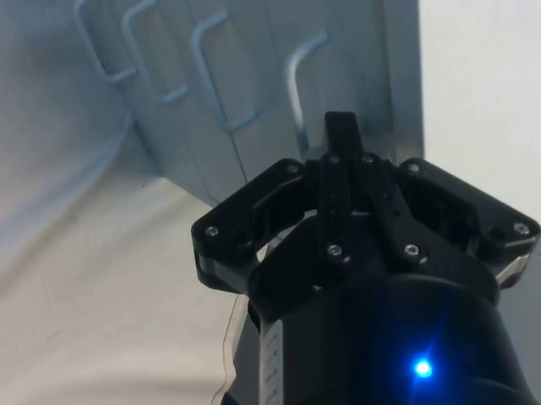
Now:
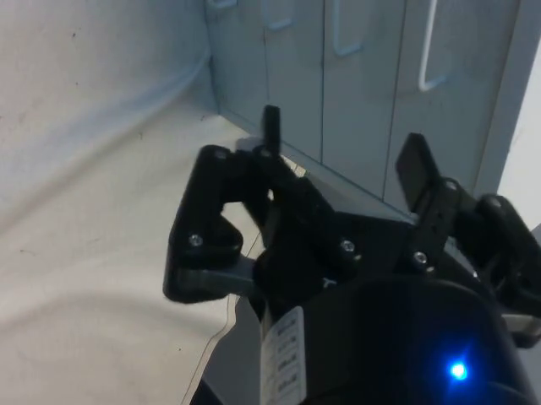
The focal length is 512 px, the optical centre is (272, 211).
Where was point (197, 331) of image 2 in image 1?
[196, 392]
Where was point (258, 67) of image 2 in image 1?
[176, 132]
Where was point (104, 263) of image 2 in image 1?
[70, 355]
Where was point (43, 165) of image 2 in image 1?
out of view
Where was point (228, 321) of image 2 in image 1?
[227, 377]
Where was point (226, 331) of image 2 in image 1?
[227, 386]
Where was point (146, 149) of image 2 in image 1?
[86, 232]
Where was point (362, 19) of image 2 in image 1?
[247, 84]
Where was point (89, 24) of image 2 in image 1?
out of view
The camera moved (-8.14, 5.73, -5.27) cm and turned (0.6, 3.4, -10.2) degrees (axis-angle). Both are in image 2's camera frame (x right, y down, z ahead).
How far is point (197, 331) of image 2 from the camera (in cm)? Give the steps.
In image 1: (196, 392)
Lens distortion: small
Without the rotation = (196, 392) rotated by (-0.6, -3.4, 10.2) degrees = (132, 381)
Disparity in x = 132 − 197 = -65 px
Pixels from centre = 132 − 272 = -140 px
Depth = (focal length × move right − pixels from centre × move ahead) / disparity = (512 × (-8.14) − (-140) × (-5.27)) / (-65) = (-4167.68 − 737.8) / (-65) = -4905.48 / (-65) = 75.5 cm
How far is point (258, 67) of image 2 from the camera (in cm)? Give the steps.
In image 1: (176, 132)
Lens distortion: small
Without the rotation = (176, 132) rotated by (-0.6, -3.4, 10.2) degrees = (160, 118)
Disparity in x = 160 − 258 = -98 px
Pixels from centre = 160 − 272 = -112 px
Depth = (focal length × move right − pixels from centre × move ahead) / disparity = (512 × (-8.14) − (-112) × (-5.27)) / (-98) = (-4167.68 − 590.24) / (-98) = -4757.92 / (-98) = 48.6 cm
